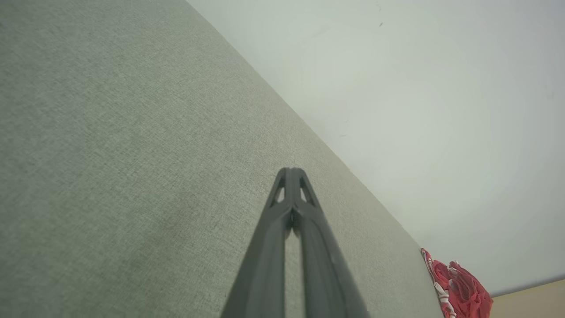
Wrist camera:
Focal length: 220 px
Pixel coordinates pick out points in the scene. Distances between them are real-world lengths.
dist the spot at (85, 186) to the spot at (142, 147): 4.6 centimeters.
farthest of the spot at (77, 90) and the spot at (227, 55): The spot at (227, 55).
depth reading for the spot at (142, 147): 16.4 centimeters.
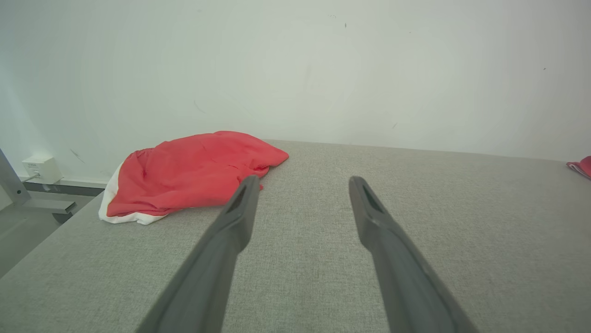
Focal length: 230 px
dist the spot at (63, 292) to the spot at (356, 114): 65.8 centimeters.
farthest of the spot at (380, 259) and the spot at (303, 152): The spot at (303, 152).
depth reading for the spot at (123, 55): 60.6 centimeters.
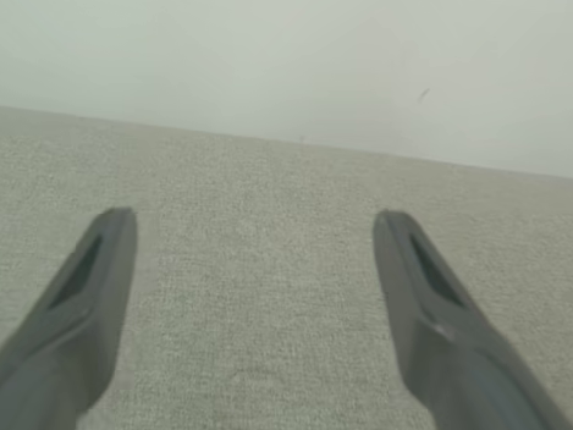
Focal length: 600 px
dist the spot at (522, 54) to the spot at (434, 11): 11.0 centimeters.
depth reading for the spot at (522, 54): 63.2 centimeters.
